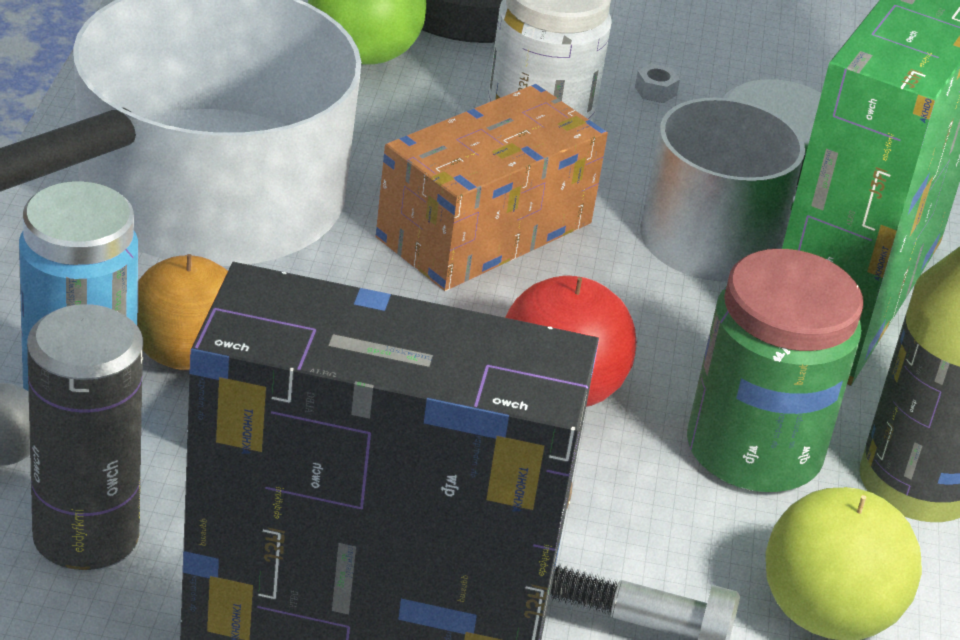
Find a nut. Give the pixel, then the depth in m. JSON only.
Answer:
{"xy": [657, 83], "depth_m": 1.443}

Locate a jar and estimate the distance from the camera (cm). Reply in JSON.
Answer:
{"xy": [775, 370], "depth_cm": 109.2}

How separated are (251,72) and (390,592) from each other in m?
0.532

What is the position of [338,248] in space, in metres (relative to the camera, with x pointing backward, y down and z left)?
(-1.280, -0.043, 0.086)

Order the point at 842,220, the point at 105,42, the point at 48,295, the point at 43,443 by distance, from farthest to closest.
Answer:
the point at 105,42 → the point at 842,220 → the point at 48,295 → the point at 43,443

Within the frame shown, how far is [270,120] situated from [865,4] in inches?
19.30

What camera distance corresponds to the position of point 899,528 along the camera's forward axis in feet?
3.424

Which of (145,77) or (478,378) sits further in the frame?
(145,77)

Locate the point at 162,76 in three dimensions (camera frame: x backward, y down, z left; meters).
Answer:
(-1.348, -0.155, 0.202)

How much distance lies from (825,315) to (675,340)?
0.559 ft

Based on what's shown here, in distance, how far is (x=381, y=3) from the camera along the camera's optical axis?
139.6 centimetres

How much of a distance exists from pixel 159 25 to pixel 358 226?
0.180m

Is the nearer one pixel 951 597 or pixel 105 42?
pixel 951 597

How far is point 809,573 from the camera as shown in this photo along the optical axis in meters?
1.033

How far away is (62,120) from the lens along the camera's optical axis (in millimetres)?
1353

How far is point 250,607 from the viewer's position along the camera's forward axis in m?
0.937

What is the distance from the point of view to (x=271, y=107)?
1368 mm

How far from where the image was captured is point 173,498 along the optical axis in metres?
1.098

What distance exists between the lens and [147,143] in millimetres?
1203
